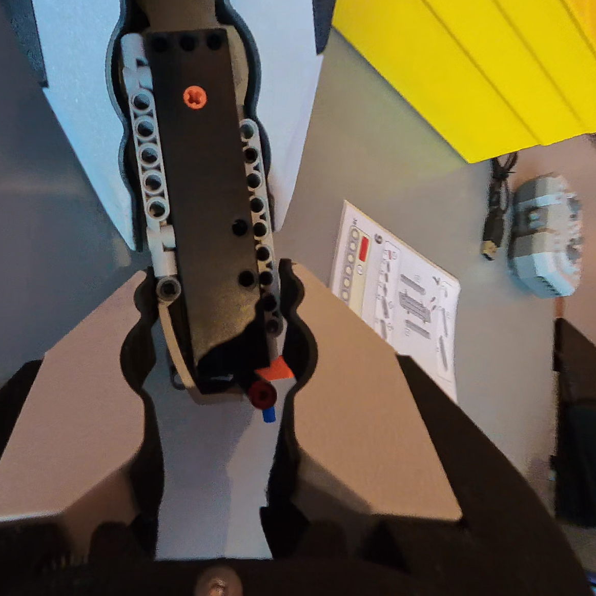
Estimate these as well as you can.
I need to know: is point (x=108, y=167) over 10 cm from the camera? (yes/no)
Yes.
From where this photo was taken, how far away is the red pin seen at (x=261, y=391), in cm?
12.1 cm.
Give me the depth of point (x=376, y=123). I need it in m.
0.297 m.
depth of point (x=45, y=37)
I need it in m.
0.107 m.
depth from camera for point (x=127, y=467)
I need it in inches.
2.5 in.
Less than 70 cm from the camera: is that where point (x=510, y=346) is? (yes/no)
Yes.
